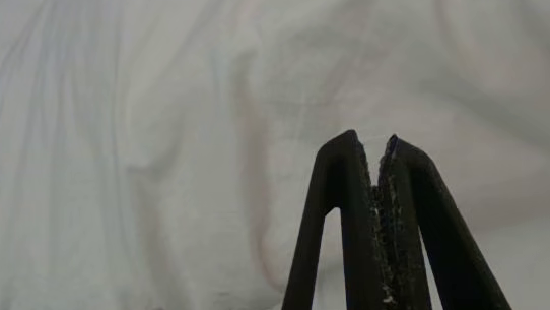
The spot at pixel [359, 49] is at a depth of 0.306 m.
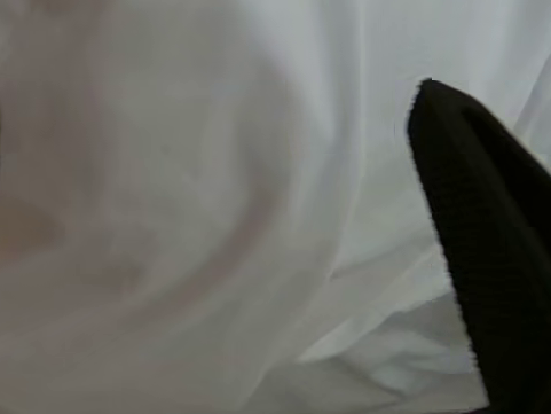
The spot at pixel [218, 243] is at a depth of 0.230 m.
